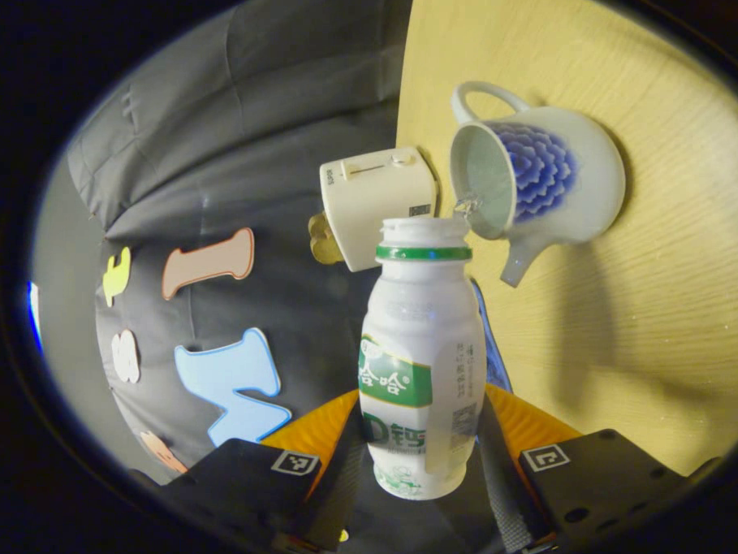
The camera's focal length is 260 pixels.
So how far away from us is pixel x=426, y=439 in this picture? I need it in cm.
8.5 cm

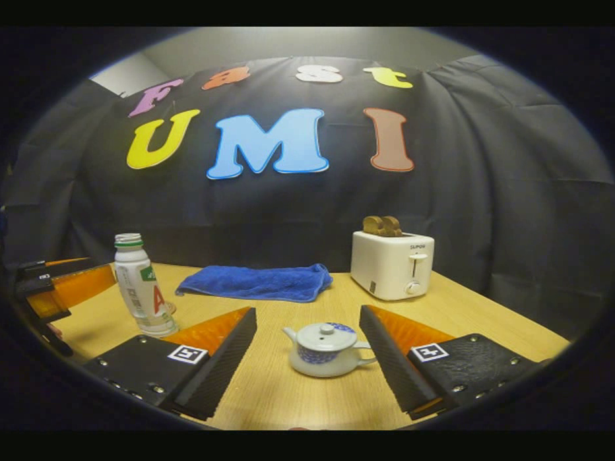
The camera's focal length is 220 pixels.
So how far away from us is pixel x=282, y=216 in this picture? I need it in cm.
61.6 cm

